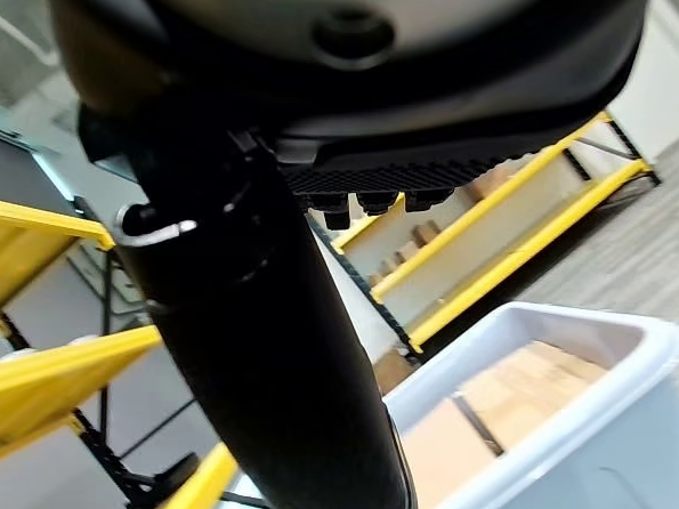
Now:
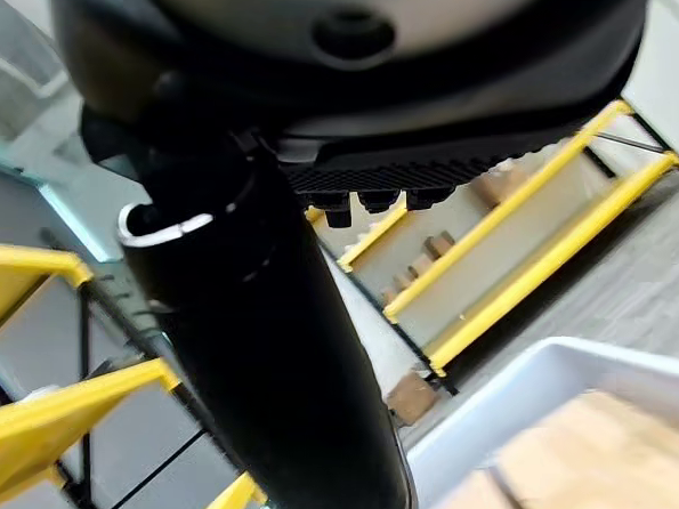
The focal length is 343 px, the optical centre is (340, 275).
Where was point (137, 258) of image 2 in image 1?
on the gripper
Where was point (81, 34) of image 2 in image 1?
on the gripper
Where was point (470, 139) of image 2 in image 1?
on the gripper
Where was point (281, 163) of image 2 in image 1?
on the gripper
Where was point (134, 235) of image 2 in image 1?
on the gripper
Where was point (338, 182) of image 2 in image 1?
on the gripper
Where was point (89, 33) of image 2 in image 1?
on the gripper
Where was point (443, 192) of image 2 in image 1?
on the gripper
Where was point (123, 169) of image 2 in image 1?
on the gripper
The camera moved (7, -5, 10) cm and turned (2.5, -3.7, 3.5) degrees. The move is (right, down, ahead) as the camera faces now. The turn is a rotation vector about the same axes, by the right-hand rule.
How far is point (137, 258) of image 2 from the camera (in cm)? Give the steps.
In image 1: it moves with the camera, so can't triangulate
Estimated depth ≈ 5.8 cm
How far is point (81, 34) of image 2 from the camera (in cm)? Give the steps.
In image 1: it moves with the camera, so can't triangulate
Estimated depth ≈ 4.6 cm
